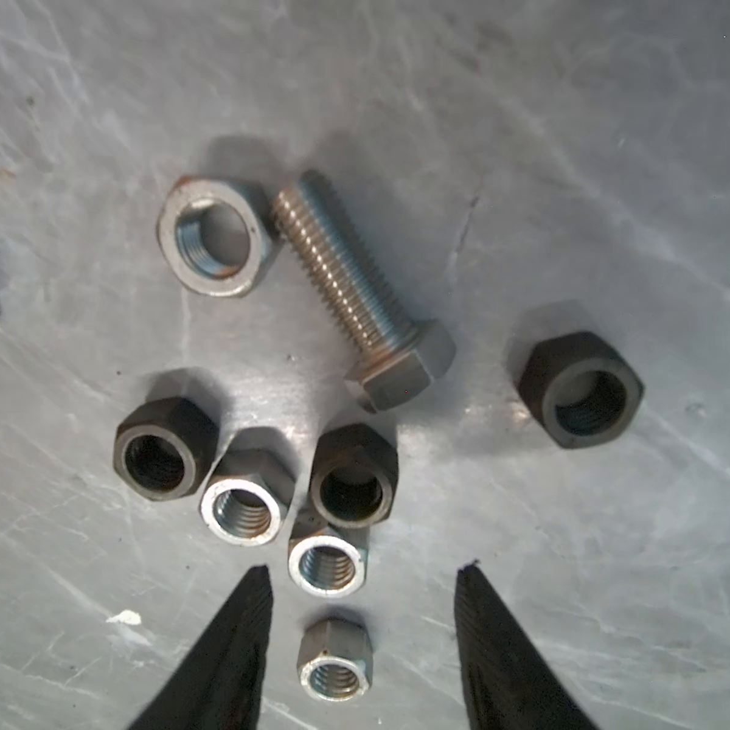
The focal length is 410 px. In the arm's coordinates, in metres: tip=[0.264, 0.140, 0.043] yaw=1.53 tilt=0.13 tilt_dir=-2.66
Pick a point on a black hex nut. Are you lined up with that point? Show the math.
Black hex nut: pixel (353, 490)
Spot straight below the gripper: (372, 528)
Gap right in the image ≈ -0.005 m
Gap up in the image ≈ 0.006 m
Image right, in the arm's axes = (cos(yaw), sin(yaw)) = (cos(1.53), sin(1.53)) = (0.041, 0.999)
Image up, in the arm's axes = (-sin(yaw), cos(yaw)) = (-0.999, 0.041)
Move = gap right × image right + gap up × image up = -0.005 × (0.041, 0.999) + 0.006 × (-0.999, 0.041) = (-0.006, -0.005) m
Goal = tip + move = (0.264, 0.140) + (-0.006, -0.005) = (0.258, 0.135) m
Length of the move = √((-0.006)² + (-0.005)²) = 0.008 m
Lined up (within 0.02 m)? 0.008 < 0.02, so yes
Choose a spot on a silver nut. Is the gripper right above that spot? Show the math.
Silver nut: pixel (333, 665)
Spot straight below the gripper: (372, 528)
Gap right in the image ≈ -0.013 m
Gap up in the image ≈ -0.066 m
Image right, in the arm's axes = (cos(yaw), sin(yaw)) = (cos(1.53), sin(1.53)) = (0.041, 0.999)
Image up, in the arm's axes = (-sin(yaw), cos(yaw)) = (-0.999, 0.041)
Move = gap right × image right + gap up × image up = -0.013 × (0.041, 0.999) + (-0.066) × (-0.999, 0.041) = (0.065, -0.016) m
Goal = tip + move = (0.264, 0.140) + (0.065, -0.016) = (0.329, 0.124) m
Length of the move = √(0.065² + (-0.016)²) = 0.067 m
Lined up (within 0.02 m)? 0.067 ≥ 0.02, so no
